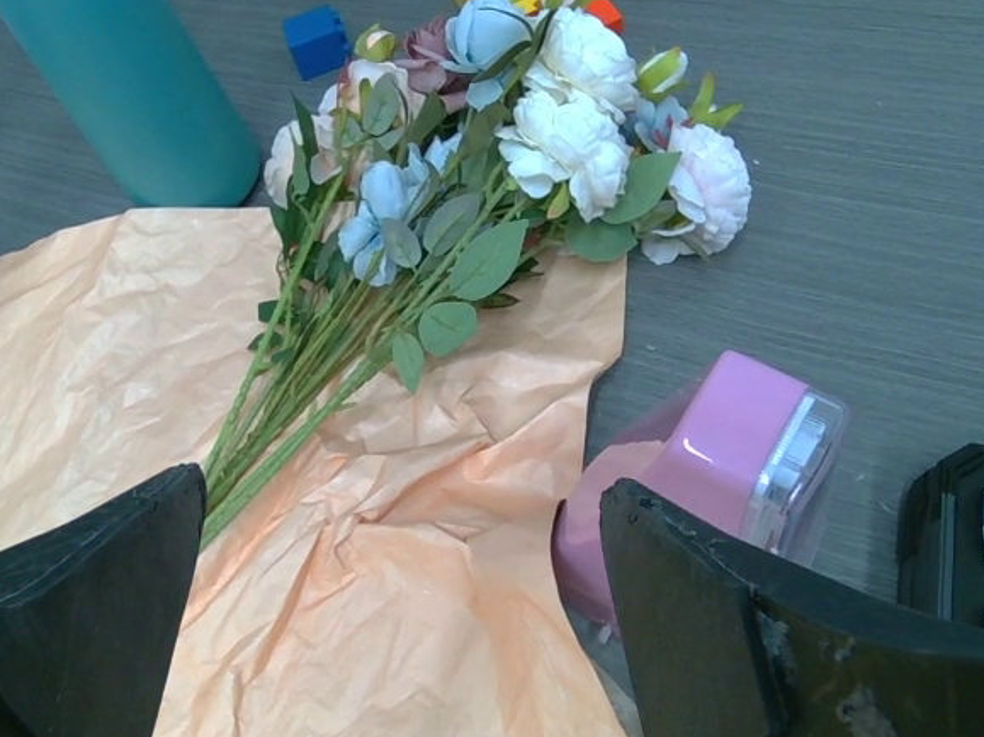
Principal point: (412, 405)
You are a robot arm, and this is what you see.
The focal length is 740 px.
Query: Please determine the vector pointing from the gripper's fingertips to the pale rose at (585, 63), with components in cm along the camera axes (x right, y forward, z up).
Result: (9.2, 22.4, 19.1)
